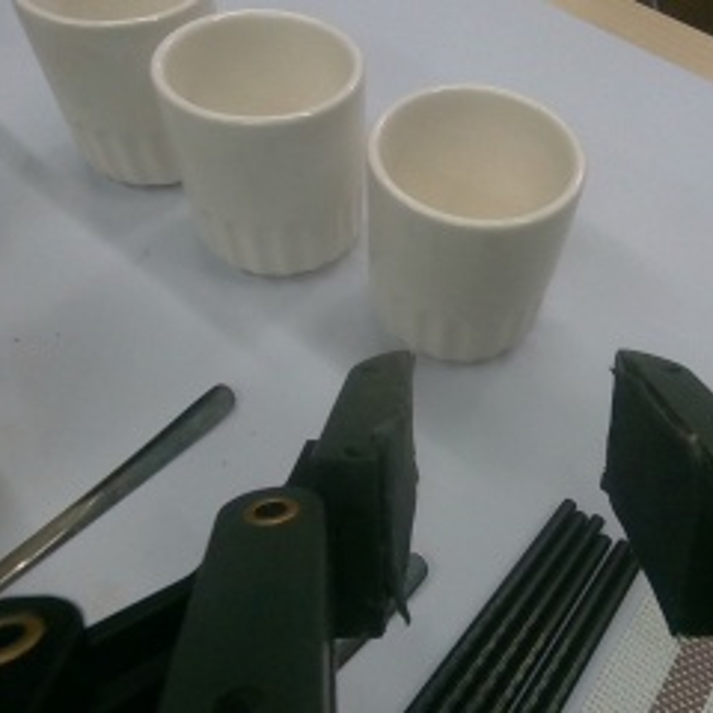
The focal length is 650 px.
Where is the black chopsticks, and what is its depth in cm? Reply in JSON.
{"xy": [539, 610], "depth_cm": 17.5}
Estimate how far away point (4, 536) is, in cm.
17.4
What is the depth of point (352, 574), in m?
0.074
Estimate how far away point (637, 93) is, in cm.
32.9
